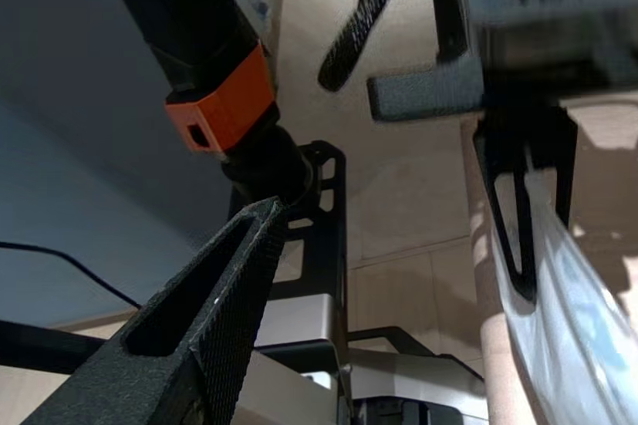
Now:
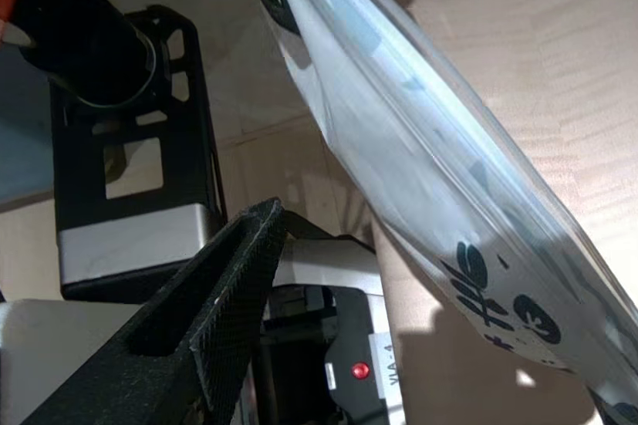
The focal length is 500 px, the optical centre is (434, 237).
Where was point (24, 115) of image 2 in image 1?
[196, 231]
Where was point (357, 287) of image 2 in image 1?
[453, 406]
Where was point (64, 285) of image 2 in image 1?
hidden
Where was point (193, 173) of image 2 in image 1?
[326, 270]
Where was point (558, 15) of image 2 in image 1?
out of view
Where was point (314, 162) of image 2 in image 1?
[422, 288]
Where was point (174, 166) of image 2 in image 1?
[312, 263]
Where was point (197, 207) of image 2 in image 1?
[325, 296]
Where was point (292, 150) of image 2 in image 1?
[404, 276]
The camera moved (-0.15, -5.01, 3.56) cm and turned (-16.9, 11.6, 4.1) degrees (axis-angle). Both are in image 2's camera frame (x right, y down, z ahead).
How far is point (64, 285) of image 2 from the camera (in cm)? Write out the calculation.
Same point in image 1: hidden, so can't triangulate
Estimated depth ≈ 45.3 cm
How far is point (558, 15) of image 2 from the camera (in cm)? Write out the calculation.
Same point in image 1: out of view, so can't triangulate
Estimated depth ≈ 33.0 cm
